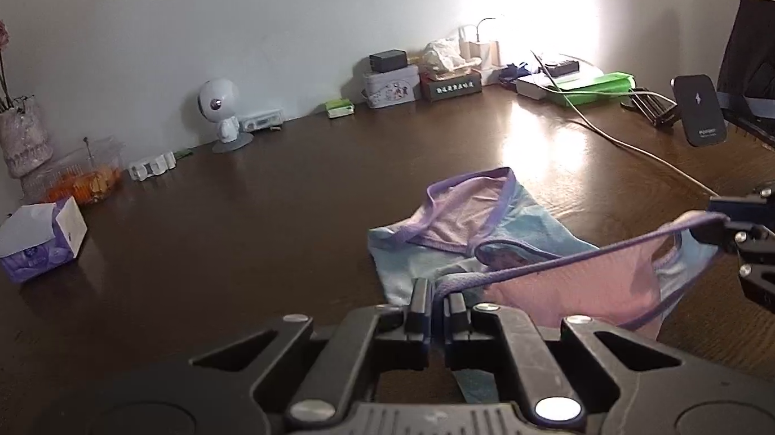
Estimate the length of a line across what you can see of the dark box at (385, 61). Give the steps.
Physical span ≈ 7.5 cm
Opposite edges: (370, 65), (407, 56)
Apparent span = √((407 - 370)² + (65 - 56)²) = 38 px
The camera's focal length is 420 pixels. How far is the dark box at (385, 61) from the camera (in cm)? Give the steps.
Depth = focal length × physical span / apparent span = 420 × 7.5 / 38 = 82.9 cm
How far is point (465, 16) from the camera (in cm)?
84.1
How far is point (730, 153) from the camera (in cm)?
46.0
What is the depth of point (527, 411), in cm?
6.0
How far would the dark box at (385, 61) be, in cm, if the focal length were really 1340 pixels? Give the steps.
Depth = focal length × physical span / apparent span = 1340 × 7.5 / 38 = 264.5 cm
